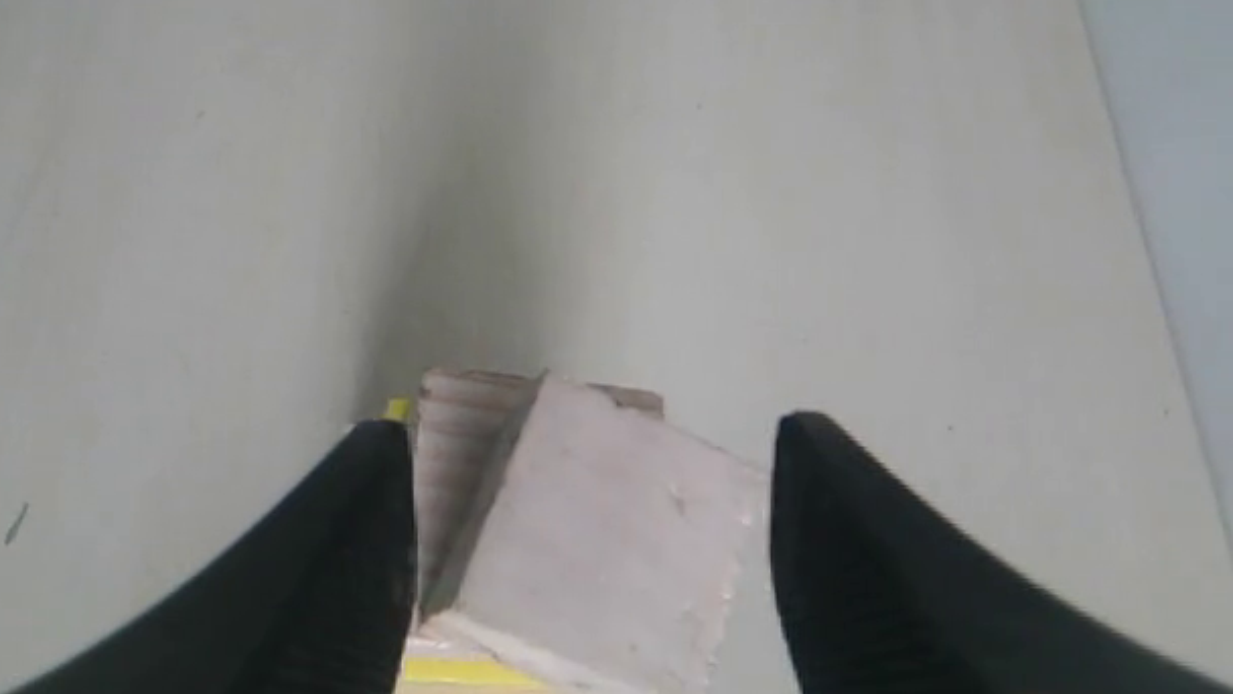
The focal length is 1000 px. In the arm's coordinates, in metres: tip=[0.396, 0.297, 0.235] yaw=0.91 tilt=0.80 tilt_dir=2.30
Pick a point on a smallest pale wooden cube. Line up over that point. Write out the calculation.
Smallest pale wooden cube: at (591, 567)
Where the gripper would land: (545, 527)
Gap right in the image ~ 0.006 m
Gap up in the image ~ -0.005 m
Image right, in the arm's axes = (cos(yaw), sin(yaw)) = (cos(0.91), sin(0.91)) = (0.614, 0.790)
Image up, in the arm's axes = (-sin(yaw), cos(yaw)) = (-0.790, 0.614)
Move = gap right * image right + gap up * image up = 0.006 * (0.614, 0.790) + (-0.005) * (-0.790, 0.614) = (0.008, 0.002) m
Target = tip + move = (0.396, 0.297) + (0.008, 0.002) = (0.404, 0.299) m
Length of the move = sqrt(0.008**2 + 0.002**2) = 0.008 m
Lined up to begin with (within 0.02 m)? 0.008 < 0.02, so yes
